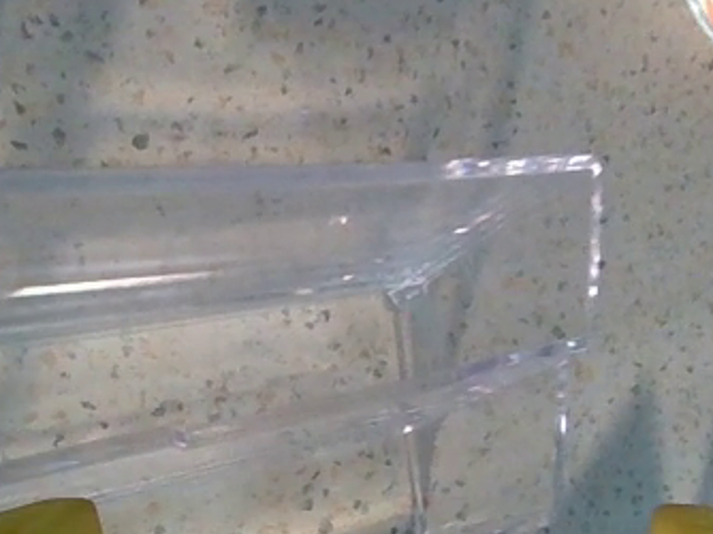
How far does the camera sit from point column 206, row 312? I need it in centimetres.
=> 17 cm
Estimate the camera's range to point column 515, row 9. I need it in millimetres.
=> 222 mm
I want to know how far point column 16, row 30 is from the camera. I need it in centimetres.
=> 15 cm
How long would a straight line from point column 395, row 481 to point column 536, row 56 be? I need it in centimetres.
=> 12 cm
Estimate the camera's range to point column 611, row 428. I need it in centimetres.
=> 24 cm
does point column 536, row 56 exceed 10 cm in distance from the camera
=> yes
